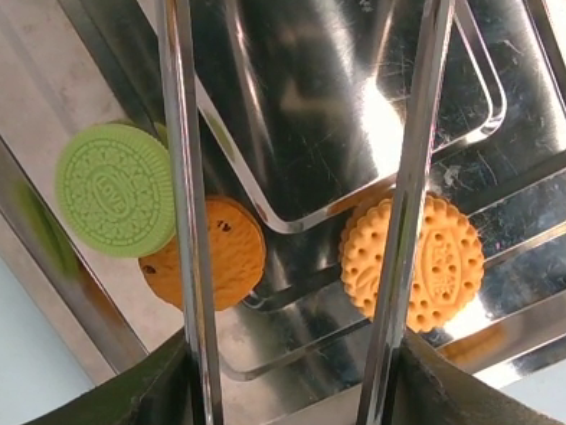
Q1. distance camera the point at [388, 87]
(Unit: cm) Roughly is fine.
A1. Maybe 19 centimeters.

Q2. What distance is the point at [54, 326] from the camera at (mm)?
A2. Its depth is about 201 millimeters.

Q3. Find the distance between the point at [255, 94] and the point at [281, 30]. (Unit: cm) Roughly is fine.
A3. About 2 centimeters apart.

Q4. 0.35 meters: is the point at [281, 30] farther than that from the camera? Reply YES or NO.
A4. NO

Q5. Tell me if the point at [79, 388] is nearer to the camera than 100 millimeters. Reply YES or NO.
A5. NO

